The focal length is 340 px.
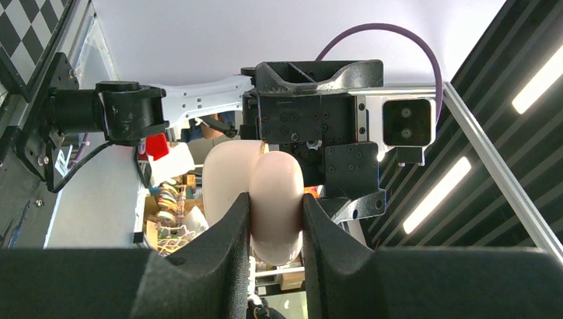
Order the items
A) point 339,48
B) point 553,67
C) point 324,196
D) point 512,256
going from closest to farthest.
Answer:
1. point 512,256
2. point 324,196
3. point 339,48
4. point 553,67

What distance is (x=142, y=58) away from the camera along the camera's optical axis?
78.0 cm

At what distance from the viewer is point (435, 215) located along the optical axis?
139.74 inches

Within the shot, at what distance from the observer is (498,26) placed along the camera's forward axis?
232.0 cm

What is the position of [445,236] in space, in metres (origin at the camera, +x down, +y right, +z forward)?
(0.801, 1.722, 3.482)

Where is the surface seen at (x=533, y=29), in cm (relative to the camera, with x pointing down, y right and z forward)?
(-83.2, 162.2, 209.8)

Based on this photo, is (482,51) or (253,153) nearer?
(253,153)

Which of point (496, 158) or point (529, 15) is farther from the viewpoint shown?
point (529, 15)

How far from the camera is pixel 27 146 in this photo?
39.8 centimetres

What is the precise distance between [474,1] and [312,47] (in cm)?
40.9

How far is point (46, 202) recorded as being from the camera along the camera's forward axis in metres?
0.445

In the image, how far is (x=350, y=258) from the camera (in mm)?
75

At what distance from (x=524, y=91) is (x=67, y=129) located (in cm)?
246.9

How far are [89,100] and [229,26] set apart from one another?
39.1cm

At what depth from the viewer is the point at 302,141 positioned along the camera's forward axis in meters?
0.277

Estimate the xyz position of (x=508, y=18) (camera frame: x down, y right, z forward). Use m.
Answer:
(-0.970, 1.557, 2.243)

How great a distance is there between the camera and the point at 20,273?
0.107 ft

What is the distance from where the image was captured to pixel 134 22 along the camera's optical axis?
0.705 m

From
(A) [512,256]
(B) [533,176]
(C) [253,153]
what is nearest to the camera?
(A) [512,256]

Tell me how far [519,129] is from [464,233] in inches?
51.25

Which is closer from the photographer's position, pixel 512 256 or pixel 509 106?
pixel 512 256

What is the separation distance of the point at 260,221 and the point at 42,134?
1.402ft

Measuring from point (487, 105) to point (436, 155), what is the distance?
91.7cm
